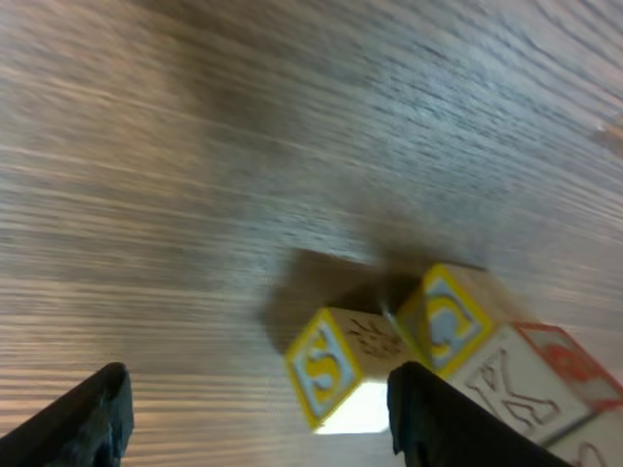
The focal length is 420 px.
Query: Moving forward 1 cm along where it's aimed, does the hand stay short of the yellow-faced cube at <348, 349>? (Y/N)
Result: Y.
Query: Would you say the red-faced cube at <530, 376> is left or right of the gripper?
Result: right
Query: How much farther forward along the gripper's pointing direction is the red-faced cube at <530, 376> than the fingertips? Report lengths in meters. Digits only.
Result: 0.011
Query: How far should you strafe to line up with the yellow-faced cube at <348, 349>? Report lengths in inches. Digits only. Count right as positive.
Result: 1.0
